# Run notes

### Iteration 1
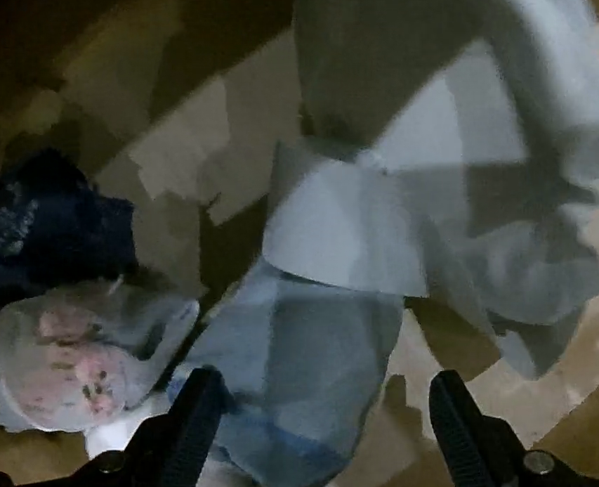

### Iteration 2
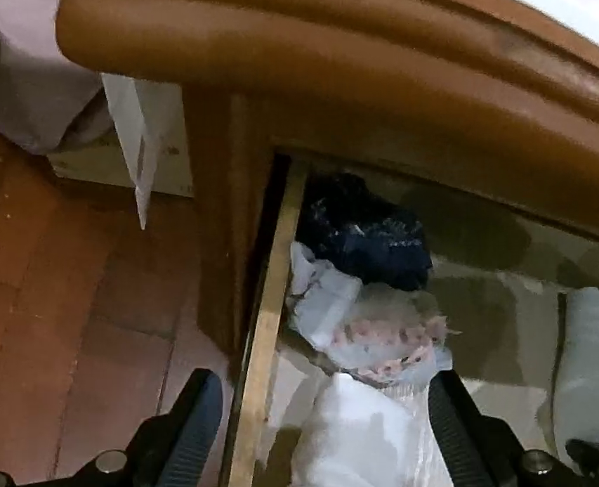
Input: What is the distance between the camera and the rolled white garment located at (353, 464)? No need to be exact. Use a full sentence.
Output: From the lens, the rolled white garment located at (353, 464) is about 0.19 meters away.
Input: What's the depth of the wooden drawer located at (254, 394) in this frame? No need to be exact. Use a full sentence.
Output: The wooden drawer located at (254, 394) lies at roughly 0.18 meters from the camera.
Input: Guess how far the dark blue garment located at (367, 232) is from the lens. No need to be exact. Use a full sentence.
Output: The camera sees the dark blue garment located at (367, 232) at a depth of 0.24 meters.
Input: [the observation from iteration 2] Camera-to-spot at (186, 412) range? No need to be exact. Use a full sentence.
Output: The distance from the camera to the spot at (186, 412) comes out to 0.09 meters.
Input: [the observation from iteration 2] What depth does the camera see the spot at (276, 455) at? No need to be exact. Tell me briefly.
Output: The depth at the spot at (276, 455) is 0.23 meters.
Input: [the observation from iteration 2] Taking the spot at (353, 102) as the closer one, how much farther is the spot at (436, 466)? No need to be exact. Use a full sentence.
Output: The camera's distance to the spot at (436, 466) is greater than its distance to the spot at (353, 102) by 0.16 meters.
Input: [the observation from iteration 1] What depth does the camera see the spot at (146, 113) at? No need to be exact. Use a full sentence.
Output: The camera is separated from the spot at (146, 113) by 0.19 meters.
